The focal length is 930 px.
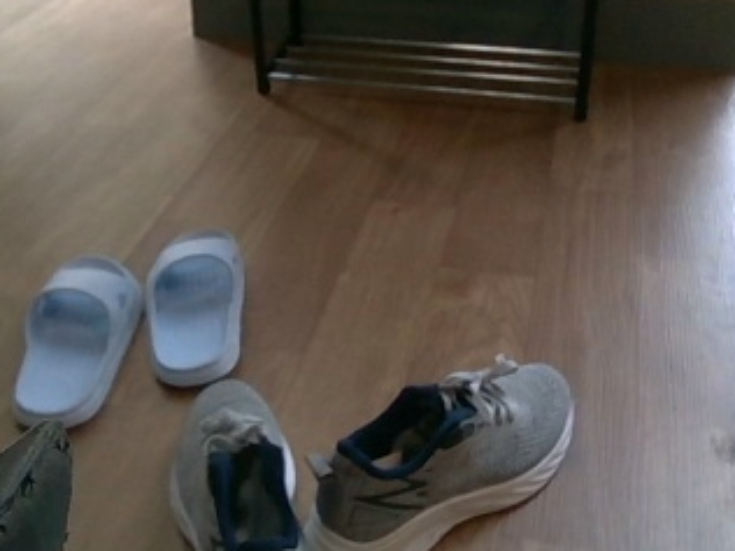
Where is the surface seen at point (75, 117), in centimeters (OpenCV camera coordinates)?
(-41.2, -22.4, 130.7)

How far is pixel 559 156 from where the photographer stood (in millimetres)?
1207

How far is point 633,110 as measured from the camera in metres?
1.317

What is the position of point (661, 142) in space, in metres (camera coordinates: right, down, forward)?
(0.396, -0.179, 1.234)

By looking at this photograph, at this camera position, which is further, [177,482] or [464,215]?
[464,215]

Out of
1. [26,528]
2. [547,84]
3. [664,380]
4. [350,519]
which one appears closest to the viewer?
[26,528]

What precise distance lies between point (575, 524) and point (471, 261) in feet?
1.202

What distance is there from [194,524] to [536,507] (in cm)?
26.4

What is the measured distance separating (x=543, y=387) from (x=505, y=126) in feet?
1.966

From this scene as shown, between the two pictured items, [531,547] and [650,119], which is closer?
[531,547]

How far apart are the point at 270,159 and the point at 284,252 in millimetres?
220

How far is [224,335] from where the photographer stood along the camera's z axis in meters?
0.892

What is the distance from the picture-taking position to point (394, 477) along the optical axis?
0.663m

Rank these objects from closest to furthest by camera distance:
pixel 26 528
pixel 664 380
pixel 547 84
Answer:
pixel 26 528 → pixel 664 380 → pixel 547 84

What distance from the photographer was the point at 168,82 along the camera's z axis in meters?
1.407

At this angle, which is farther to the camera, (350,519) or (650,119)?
(650,119)

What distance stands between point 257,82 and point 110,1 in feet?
1.644

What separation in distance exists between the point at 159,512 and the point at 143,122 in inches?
27.76

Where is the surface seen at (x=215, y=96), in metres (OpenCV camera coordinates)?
(-0.225, -0.266, 1.367)

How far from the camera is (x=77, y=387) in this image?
838 mm

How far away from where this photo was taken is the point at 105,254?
102.9cm

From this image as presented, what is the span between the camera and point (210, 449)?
570 mm

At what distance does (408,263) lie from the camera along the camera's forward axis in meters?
1.013
